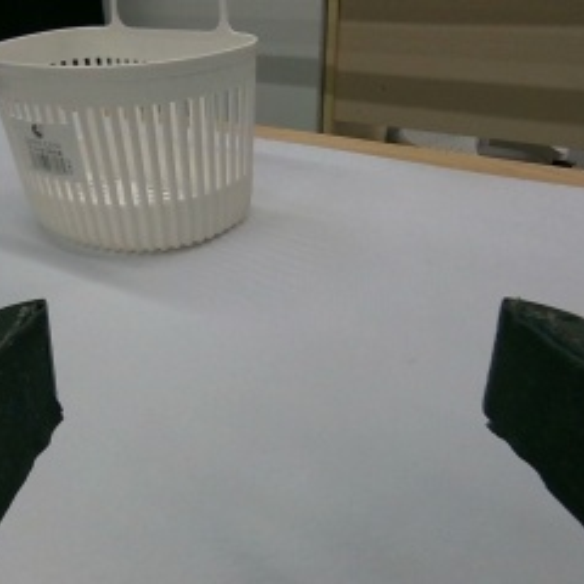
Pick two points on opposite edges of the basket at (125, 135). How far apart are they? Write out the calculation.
Real size ~ 13.6 cm
Opposite edges: (3, 126), (254, 126)
Size in the image = 254 - 3 = 251 px
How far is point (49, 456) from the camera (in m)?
0.18
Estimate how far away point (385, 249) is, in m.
0.29
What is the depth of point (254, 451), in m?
0.18
